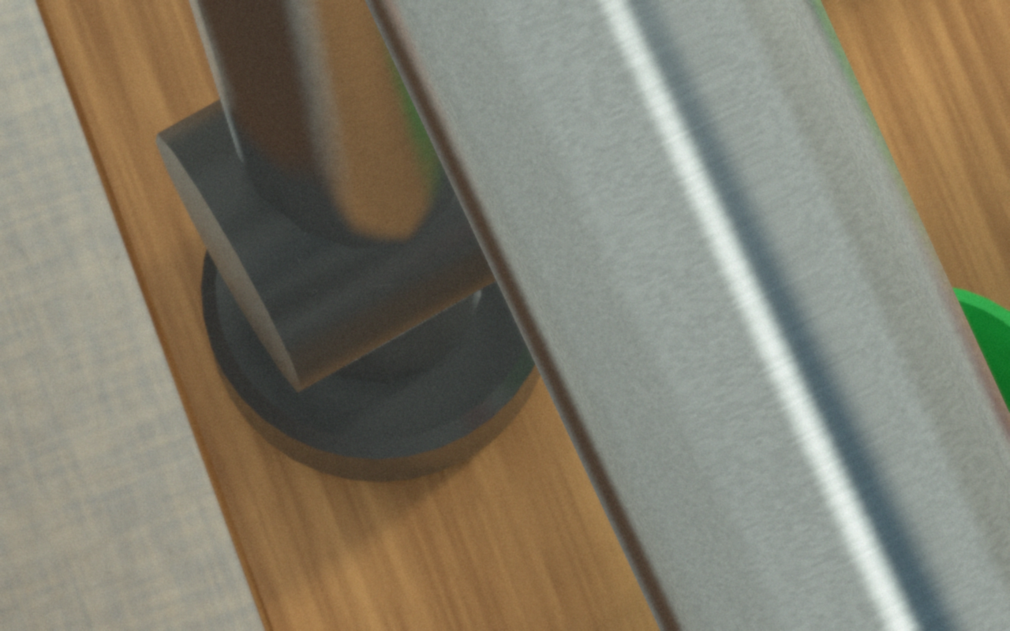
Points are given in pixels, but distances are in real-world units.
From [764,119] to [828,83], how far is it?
0.043 ft

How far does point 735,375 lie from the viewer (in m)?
0.441

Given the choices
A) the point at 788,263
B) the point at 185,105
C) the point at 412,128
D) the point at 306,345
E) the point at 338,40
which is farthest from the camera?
the point at 185,105

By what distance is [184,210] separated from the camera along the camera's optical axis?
96.9 cm

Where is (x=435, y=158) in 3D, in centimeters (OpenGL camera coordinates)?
(-1.5, 3.4, -79.2)

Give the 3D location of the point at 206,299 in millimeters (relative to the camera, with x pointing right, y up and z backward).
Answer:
(-76, 4, -929)

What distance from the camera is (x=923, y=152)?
975 mm

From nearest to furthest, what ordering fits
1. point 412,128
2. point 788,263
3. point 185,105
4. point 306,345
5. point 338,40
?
1. point 788,263
2. point 338,40
3. point 412,128
4. point 306,345
5. point 185,105

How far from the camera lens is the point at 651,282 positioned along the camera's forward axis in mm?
442

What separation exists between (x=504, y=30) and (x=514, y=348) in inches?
19.11

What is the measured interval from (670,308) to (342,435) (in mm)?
480

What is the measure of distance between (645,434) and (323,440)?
475mm

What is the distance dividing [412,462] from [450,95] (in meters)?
0.484

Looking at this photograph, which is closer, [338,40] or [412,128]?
[338,40]

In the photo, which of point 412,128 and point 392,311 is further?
point 392,311

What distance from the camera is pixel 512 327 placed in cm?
92.5

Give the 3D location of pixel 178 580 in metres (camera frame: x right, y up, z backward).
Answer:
(-0.159, -0.129, -1.779)

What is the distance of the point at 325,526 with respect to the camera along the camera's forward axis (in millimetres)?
947

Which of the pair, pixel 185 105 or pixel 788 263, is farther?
pixel 185 105

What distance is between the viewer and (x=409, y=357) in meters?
0.904

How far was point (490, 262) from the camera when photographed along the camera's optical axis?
461 mm

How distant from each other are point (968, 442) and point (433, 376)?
1.567ft

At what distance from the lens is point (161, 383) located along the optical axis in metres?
1.804
